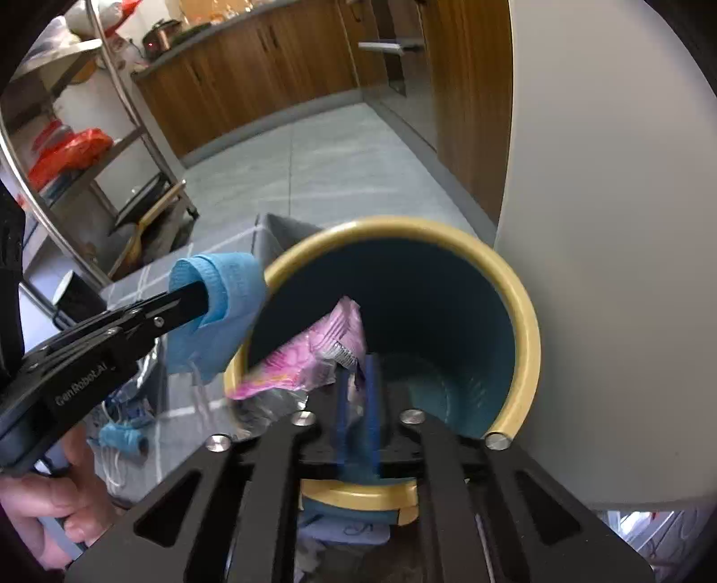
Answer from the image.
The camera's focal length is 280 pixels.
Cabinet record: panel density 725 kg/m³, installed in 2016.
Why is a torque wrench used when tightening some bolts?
It lets the user tighten a bolt to a set torque, so it is neither too loose nor overtightened.
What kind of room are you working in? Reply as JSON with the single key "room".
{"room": "kitchen"}
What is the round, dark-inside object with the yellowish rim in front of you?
It is an open bin or bucket.
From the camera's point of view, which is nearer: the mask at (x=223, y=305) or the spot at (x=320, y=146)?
the mask at (x=223, y=305)
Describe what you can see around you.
A black gripper is holding a pink wrapper over an open bin with a yellowish rim, while another gripper on the left holds a folded piece of light blue material. Behind them are a tiled floor, wood-look cabinets and a metal shelving rack with cookware and bags on it.
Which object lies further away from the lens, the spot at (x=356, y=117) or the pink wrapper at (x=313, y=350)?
the spot at (x=356, y=117)
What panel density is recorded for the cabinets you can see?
725 kg/m³
